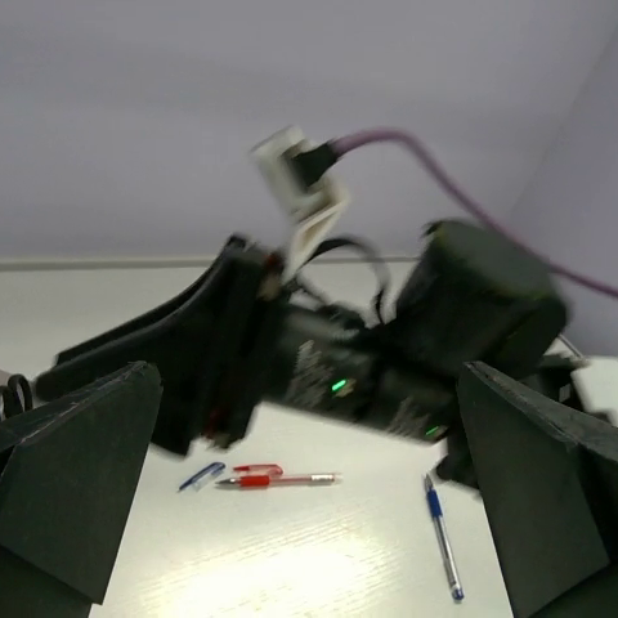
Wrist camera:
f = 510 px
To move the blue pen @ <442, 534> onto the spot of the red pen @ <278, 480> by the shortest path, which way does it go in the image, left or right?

left

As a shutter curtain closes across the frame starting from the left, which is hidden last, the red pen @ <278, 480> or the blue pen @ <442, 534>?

the blue pen

